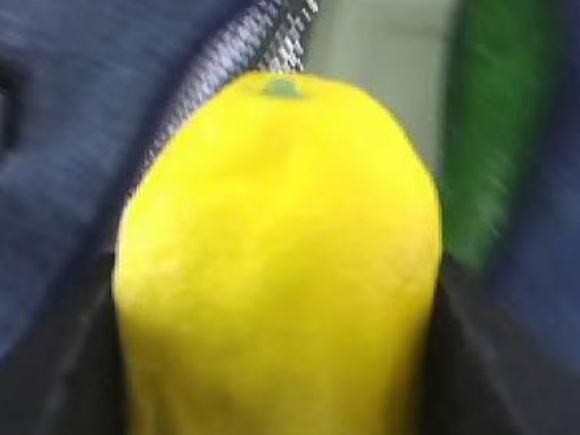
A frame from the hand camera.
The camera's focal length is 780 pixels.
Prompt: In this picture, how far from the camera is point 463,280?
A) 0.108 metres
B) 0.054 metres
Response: A

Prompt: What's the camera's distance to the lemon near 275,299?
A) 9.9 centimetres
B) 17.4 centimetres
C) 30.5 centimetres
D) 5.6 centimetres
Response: A

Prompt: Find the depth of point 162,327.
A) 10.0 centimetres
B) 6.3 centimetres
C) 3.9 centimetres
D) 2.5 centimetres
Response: A

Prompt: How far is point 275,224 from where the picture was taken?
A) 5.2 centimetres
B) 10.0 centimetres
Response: B

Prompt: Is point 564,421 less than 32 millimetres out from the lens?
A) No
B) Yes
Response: A

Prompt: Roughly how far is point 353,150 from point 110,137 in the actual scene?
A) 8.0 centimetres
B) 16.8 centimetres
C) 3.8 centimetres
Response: A

